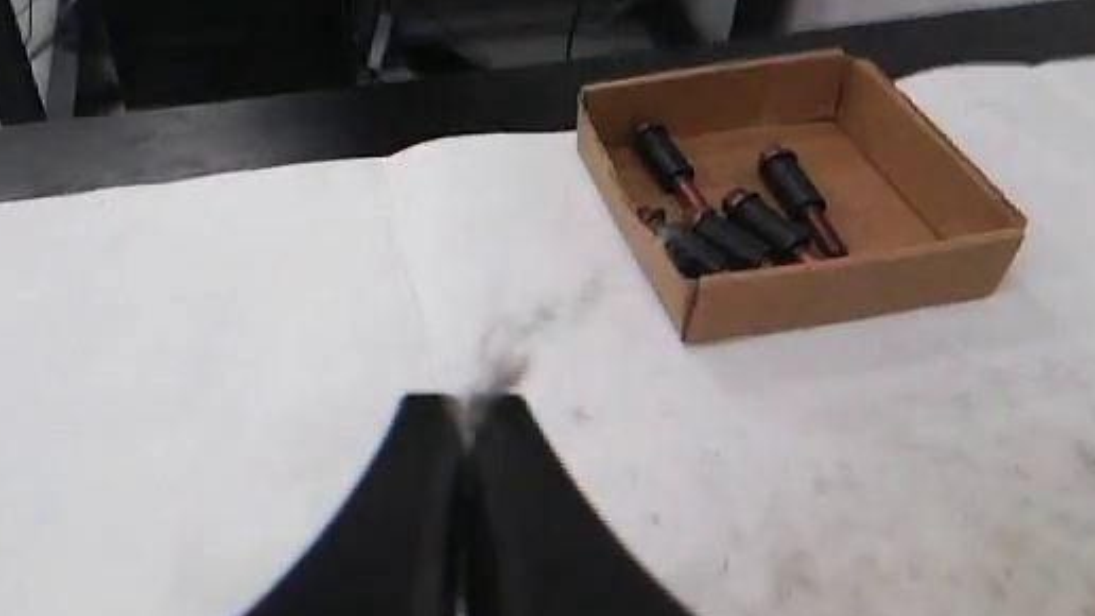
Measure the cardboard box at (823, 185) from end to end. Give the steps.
Physical size ≈ 17.1 cm
Edges: (616, 218), (970, 163)
Apparent size = √((970 - 616)² + (218 - 163)²) = 358 px
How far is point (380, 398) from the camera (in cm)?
42.3
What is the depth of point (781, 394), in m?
0.425
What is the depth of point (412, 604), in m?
0.075
